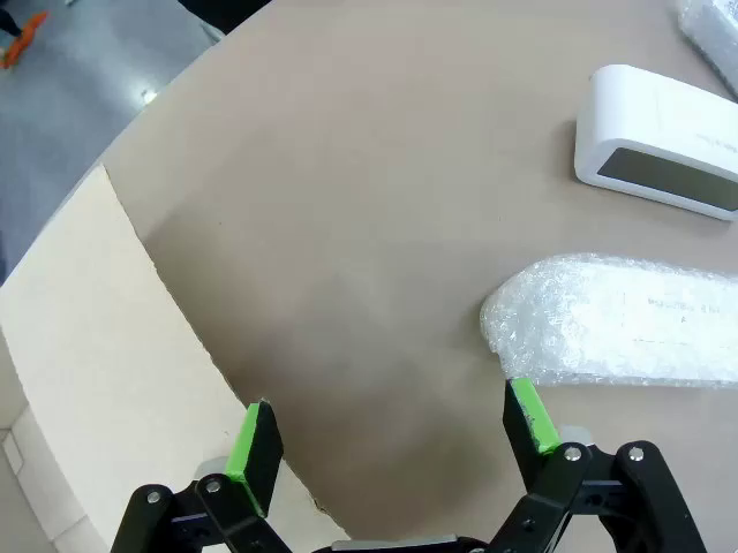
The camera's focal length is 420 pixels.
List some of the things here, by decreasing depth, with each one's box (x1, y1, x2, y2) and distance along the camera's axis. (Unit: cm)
- white digital clock: [574, 65, 738, 220], 16.4 cm
- beige cardboard sheet: [0, 166, 345, 551], 15.6 cm
- bubble wrapped package: [481, 255, 738, 387], 15.3 cm

